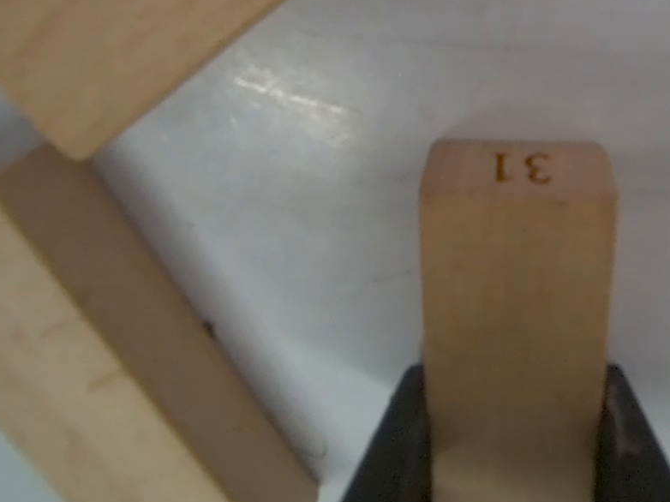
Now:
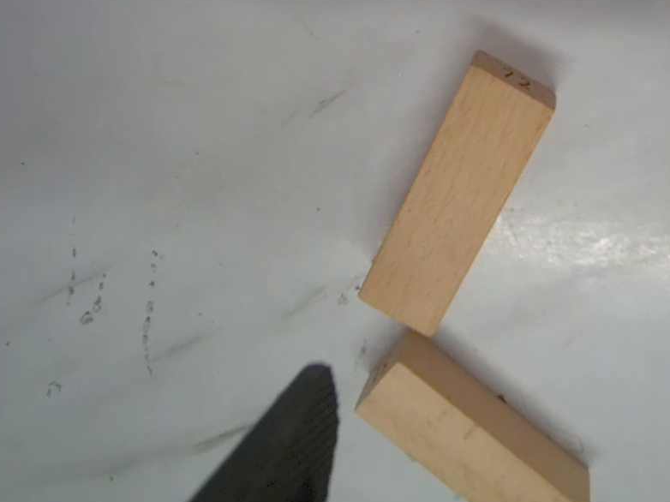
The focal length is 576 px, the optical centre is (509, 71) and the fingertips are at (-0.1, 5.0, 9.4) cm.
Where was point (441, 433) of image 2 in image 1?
[41, 363]
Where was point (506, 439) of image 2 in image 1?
[179, 414]
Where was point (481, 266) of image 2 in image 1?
[253, 70]
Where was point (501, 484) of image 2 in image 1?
[139, 488]
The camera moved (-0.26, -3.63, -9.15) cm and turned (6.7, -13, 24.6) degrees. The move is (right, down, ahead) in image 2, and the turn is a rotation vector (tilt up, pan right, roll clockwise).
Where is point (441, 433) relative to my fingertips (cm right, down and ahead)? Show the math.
Same point in image 1: (41, 363)
Lens distortion: small, but non-square pixels can throw off triangulation
Depth by eye ≈ 17.5 cm
Right of the camera ≈ -2.0 cm
Down from the camera ≈ 10.3 cm
Offset = (right, down, depth) − fingertips = (-2.0, 10.3, 17.5) − (-0.1, 5.0, 9.4) = (-1.9, 5.3, 8.1) cm
Would closing now pinch that exact spot? no
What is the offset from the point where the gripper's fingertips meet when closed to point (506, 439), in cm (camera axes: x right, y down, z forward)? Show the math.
Same point in image 1: (179, 414)
Lens distortion: small, but non-square pixels can throw off triangulation
Depth by eye ≈ 17.7 cm
Right of the camera ≈ -0.1 cm
Down from the camera ≈ 10.6 cm
Offset = (right, down, depth) − fingertips = (-0.1, 10.6, 17.7) − (-0.1, 5.0, 9.4) = (0.0, 5.6, 8.3) cm
Would closing now pinch that exact spot? no
